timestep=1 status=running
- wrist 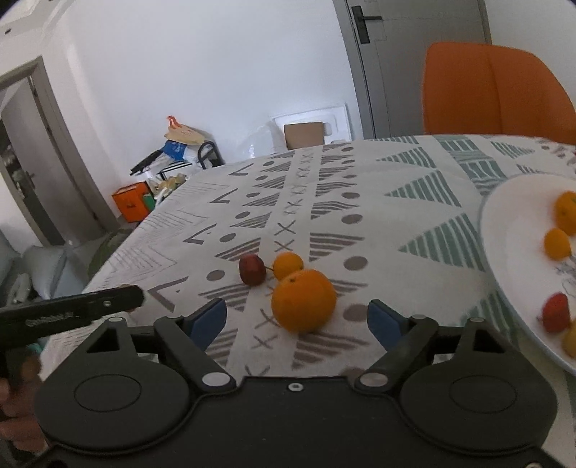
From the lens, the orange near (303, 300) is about 15.9 centimetres away.
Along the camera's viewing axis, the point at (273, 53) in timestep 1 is 128.3 centimetres out.
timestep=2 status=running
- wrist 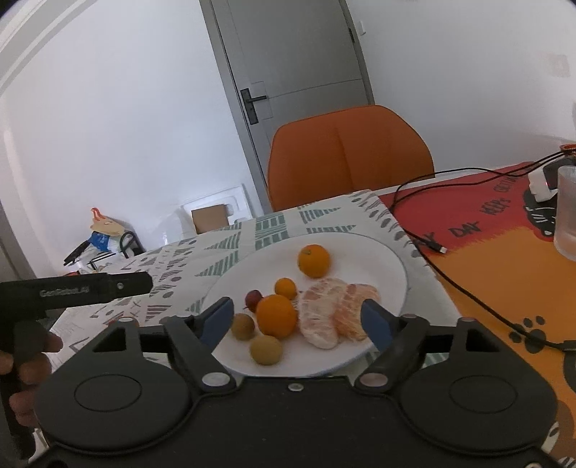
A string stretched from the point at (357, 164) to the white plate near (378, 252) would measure 53.6 centimetres.
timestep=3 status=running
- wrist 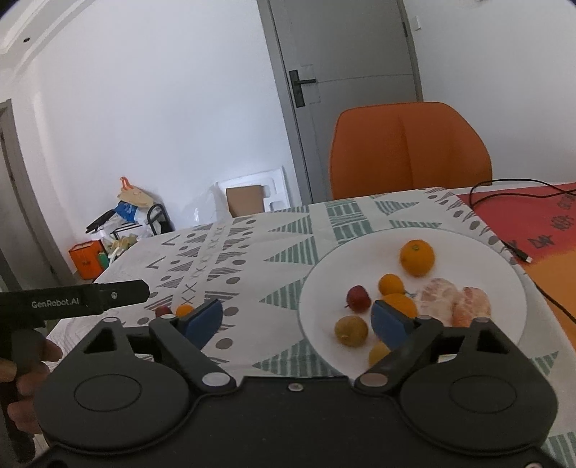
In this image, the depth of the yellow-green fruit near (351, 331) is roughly 20.0 centimetres.
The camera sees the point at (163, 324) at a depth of 8.2 centimetres.
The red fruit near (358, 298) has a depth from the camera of 23.4 centimetres.
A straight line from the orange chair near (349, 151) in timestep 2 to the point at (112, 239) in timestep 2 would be 168.9 centimetres long.
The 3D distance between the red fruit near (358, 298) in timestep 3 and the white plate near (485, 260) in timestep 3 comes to 13.9 centimetres.
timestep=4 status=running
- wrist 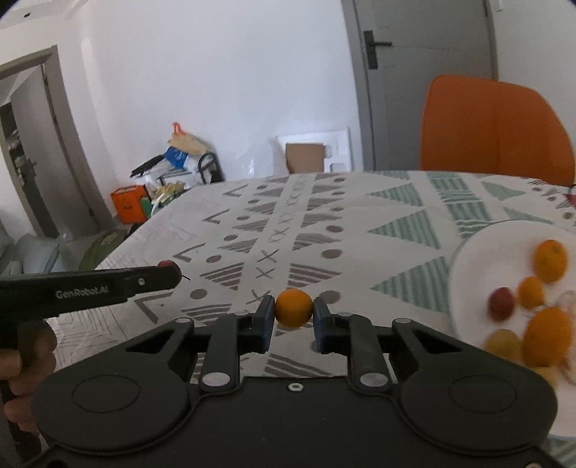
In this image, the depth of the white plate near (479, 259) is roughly 17.8 centimetres.
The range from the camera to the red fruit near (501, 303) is 14.6 centimetres.
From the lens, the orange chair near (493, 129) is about 49.9 centimetres away.
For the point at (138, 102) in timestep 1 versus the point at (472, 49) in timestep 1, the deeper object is the point at (138, 102) in timestep 1.
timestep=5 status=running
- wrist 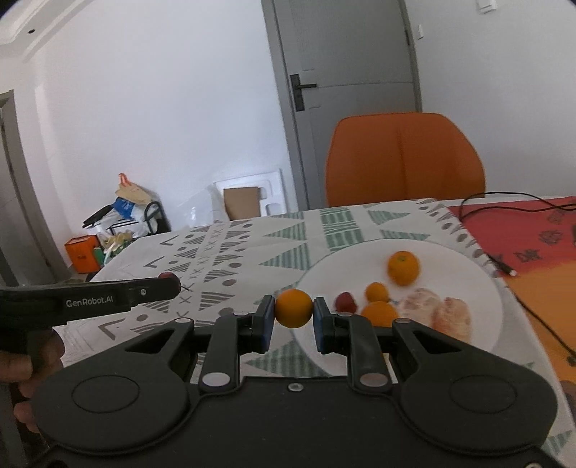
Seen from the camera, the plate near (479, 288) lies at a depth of 22.2 centimetres.
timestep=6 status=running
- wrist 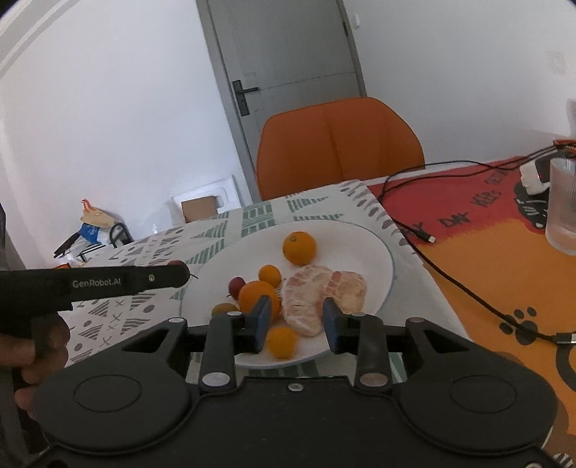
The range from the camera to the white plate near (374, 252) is 25.1 centimetres.
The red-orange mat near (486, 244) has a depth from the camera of 26.4 centimetres.
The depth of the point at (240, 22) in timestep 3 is 120.3 centimetres.
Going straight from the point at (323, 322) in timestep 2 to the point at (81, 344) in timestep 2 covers 37.3 centimetres.
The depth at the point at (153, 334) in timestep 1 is 7.9 centimetres.
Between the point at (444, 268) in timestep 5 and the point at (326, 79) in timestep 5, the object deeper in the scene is the point at (326, 79) in timestep 5.
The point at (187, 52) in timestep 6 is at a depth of 126.1 centimetres.
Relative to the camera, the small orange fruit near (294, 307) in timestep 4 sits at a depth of 12.2 centimetres.
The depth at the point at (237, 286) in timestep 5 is 33.7 centimetres.
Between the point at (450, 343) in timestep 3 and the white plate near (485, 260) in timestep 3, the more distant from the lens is the white plate near (485, 260) in timestep 3.
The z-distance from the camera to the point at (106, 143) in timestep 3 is 156.8 centimetres.
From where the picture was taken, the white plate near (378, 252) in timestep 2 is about 27.1 centimetres away.
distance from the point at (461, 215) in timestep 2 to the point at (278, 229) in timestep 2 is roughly 30.4 centimetres
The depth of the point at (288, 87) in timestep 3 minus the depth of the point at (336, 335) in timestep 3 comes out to 119.8 centimetres.
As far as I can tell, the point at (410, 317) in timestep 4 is 18.2 centimetres from the camera.
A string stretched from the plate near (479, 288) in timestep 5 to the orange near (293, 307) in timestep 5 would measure 21.0 centimetres.
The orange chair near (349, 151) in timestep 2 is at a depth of 74.5 centimetres.
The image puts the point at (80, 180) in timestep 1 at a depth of 194.7 centimetres.
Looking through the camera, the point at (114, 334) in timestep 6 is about 27.1 centimetres away.
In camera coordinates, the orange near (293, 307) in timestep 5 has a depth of 12.3 centimetres.
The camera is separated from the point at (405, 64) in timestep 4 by 115.4 centimetres.
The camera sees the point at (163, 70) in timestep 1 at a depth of 142.3 centimetres.
